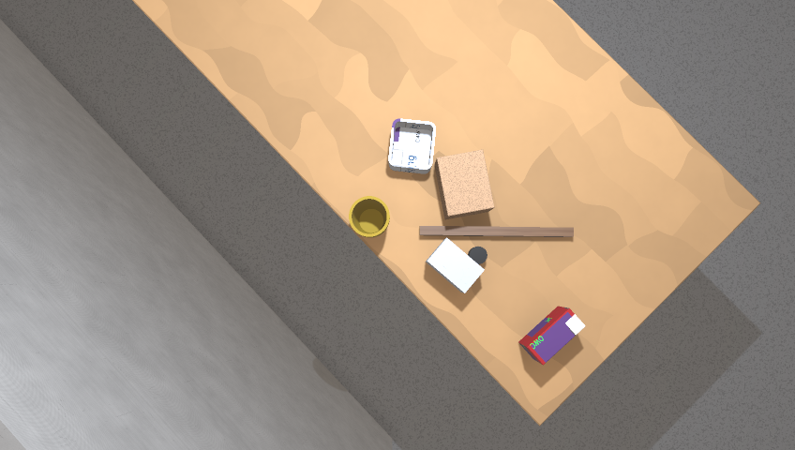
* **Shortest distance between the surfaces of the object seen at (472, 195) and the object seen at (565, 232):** 1.1cm
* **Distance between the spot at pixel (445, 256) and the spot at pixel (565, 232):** 20.0cm
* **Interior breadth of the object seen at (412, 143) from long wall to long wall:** 6.0cm
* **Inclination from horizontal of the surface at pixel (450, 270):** 0 degrees
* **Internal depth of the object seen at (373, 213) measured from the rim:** 7.0cm
